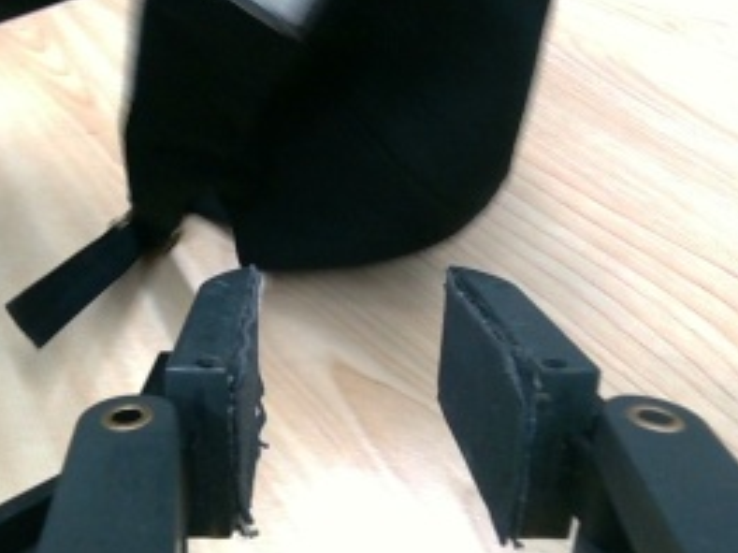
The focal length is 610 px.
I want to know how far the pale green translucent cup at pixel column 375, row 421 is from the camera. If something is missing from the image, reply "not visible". not visible
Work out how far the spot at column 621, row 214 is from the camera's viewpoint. 25 centimeters
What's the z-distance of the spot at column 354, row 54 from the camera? 18 centimeters
